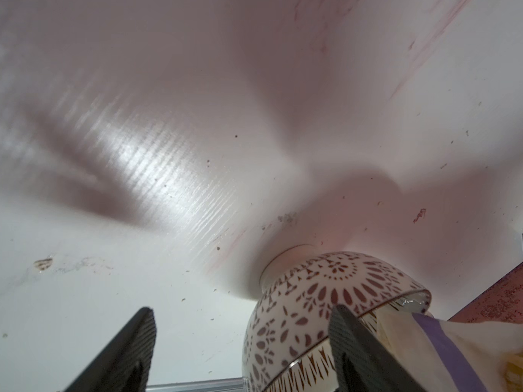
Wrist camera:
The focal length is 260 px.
Operator: Determine how far the end effector tips are from the patterned bowl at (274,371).
(1) 0.7 in
(2) 1.3 in
Robot: 2
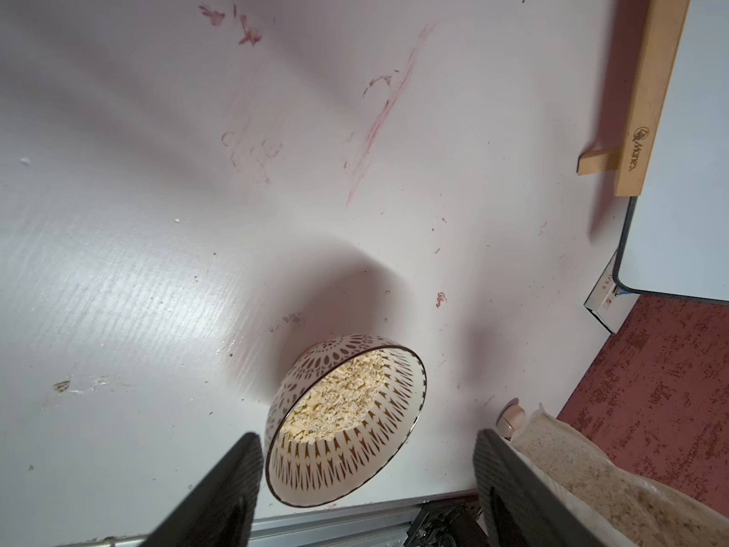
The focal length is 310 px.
Operator: Determine how far the end effector tips are from the patterned bowl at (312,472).
(1) 2.0 in
(2) 5.8 in
(3) 4.1 in
(4) 2.9 in
Robot: 2
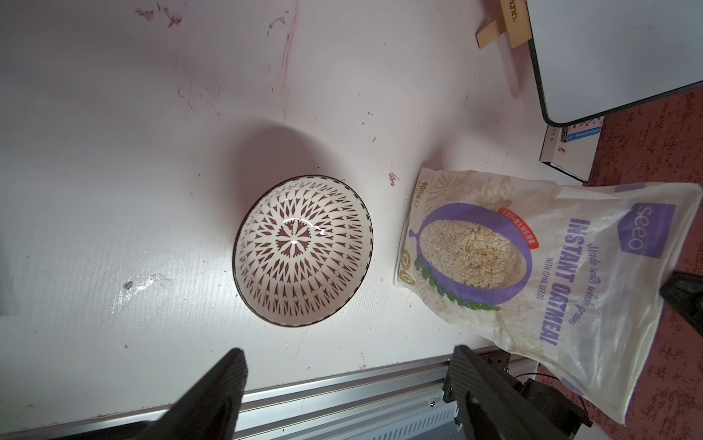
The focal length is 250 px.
Operator: Determine how far the end effector tips are from the patterned bowl at (304,245).
(1) 5.9 in
(2) 3.9 in
Robot: 1
